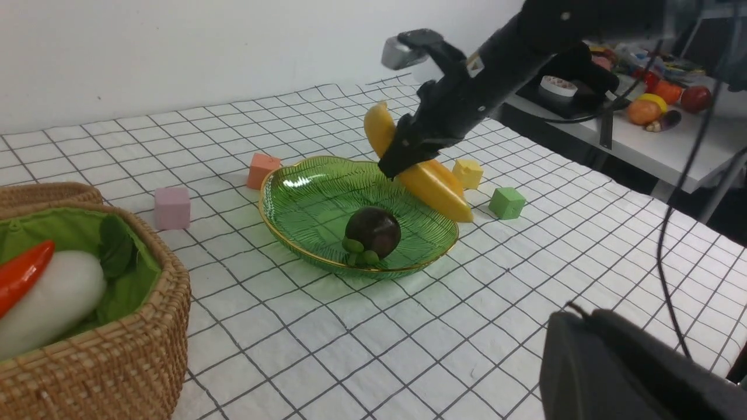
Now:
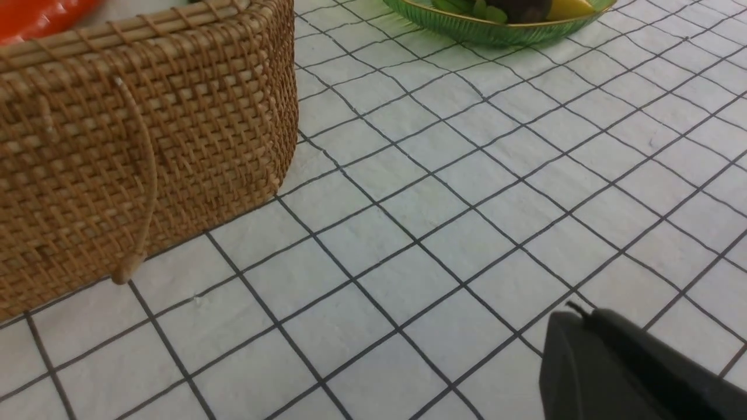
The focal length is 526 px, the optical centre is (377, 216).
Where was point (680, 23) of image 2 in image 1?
[505, 253]
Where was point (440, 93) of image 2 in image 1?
[312, 325]
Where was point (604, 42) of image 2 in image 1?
[446, 273]
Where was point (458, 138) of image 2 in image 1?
[323, 372]
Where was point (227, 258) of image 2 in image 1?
out of view
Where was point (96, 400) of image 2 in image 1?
out of view
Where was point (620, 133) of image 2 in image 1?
[449, 364]
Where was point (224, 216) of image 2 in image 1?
out of view
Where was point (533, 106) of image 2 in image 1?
[386, 337]
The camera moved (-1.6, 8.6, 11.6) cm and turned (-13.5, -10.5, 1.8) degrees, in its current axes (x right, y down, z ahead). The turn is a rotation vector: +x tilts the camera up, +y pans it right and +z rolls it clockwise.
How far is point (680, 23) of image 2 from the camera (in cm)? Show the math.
Match in image 1: (505, 253)
Lens distortion: small
Corrected for the turn = (505, 253) rotated by (13.5, 10.5, -1.8) degrees = (615, 120)
Parallax in y = 120 - 23 = 97 px
Pixels from centre = 120 - 216 = -96 px
Depth = (focal length * move down - pixels from centre * move ahead) / parallax = (526 * 8.6 - (-96) * 11.6) / 97 = (4523.6 - (-1113.6)) / 97 = 5637.2 / 97 = 58.1 cm
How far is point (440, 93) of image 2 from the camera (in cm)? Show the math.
Match in image 1: (312, 325)
Lens distortion: small
Corrected for the turn = (312, 325) rotated by (13.5, 10.5, -1.8) degrees = (411, 199)
Parallax in y = 199 - 93 = 106 px
Pixels from centre = 199 - 216 = -17 px
Depth = (focal length * move down - pixels from centre * move ahead) / parallax = (526 * 8.6 - (-17) * 11.6) / 106 = (4523.6 - (-197.2)) / 106 = 4720.8 / 106 = 44.5 cm
